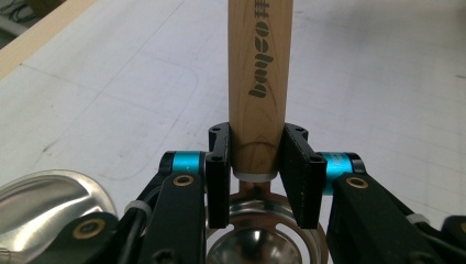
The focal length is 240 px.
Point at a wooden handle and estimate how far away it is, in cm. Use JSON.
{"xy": [259, 18], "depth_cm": 7.6}
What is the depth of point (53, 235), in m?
0.18
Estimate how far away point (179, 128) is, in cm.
23.5
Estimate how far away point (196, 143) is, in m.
0.23
